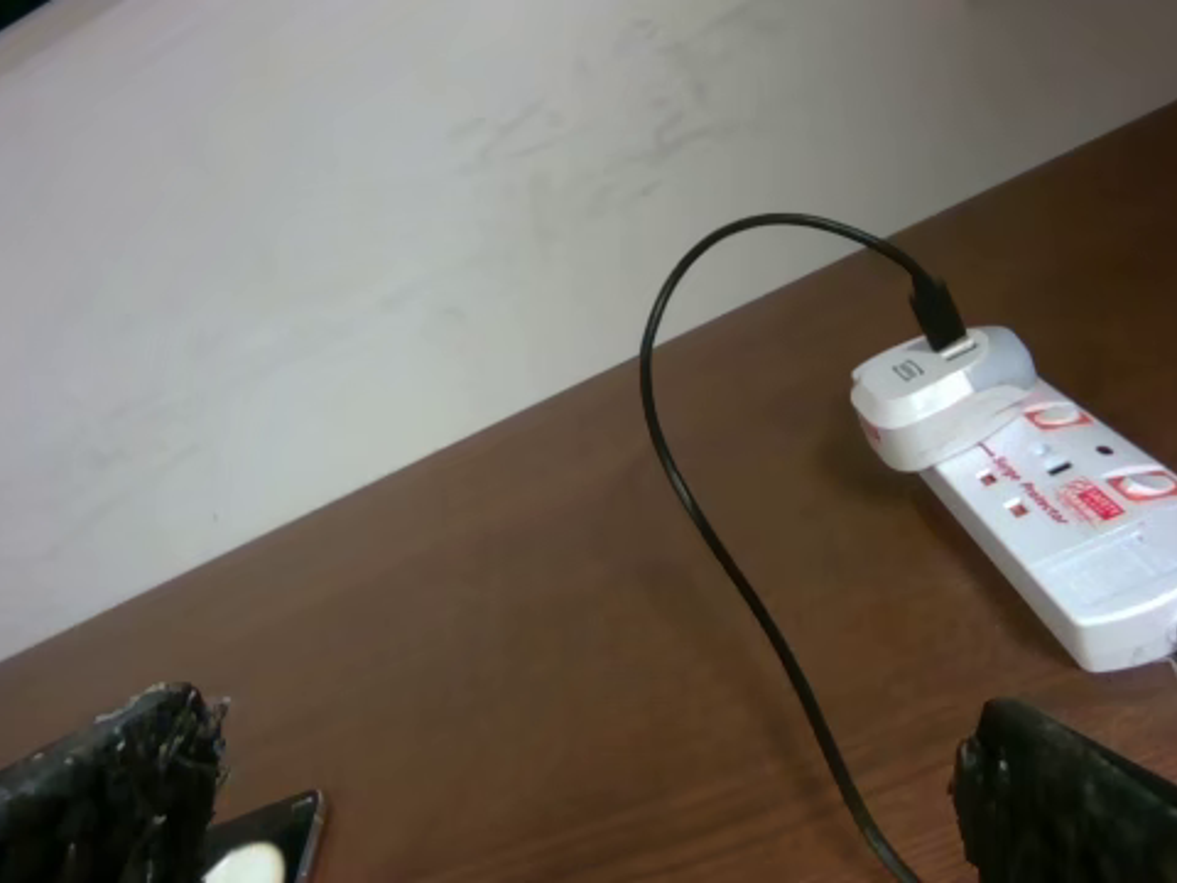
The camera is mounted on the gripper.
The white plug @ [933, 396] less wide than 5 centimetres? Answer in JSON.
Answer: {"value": false}
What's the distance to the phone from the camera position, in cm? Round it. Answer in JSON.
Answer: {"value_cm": 35}
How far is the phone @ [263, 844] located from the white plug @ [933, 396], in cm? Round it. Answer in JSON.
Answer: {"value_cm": 35}
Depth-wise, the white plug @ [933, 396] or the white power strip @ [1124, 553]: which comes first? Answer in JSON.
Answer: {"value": "white power strip"}
